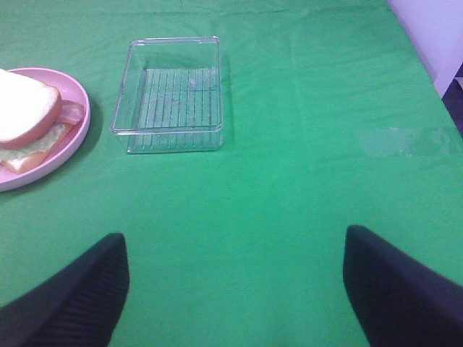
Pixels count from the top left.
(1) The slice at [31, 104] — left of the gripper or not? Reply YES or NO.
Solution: YES.
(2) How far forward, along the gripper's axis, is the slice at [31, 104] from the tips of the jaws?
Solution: Roughly 0.339 m ahead of the tips.
